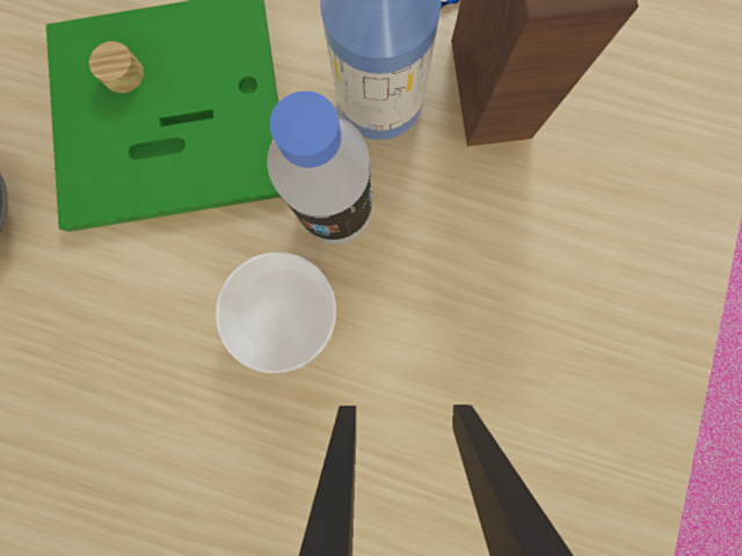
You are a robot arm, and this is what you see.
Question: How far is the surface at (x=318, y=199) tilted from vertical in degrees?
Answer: 29°

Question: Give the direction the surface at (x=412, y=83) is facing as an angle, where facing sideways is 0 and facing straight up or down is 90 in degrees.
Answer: 0°

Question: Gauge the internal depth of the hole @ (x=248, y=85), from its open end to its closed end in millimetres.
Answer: 5 mm

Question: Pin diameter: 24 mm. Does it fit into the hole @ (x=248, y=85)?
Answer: No

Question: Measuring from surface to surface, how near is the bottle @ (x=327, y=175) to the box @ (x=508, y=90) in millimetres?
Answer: 83 mm

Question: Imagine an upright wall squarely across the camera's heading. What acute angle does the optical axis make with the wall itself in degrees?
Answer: 7°

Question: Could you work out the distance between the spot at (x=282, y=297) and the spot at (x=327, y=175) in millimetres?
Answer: 119 mm

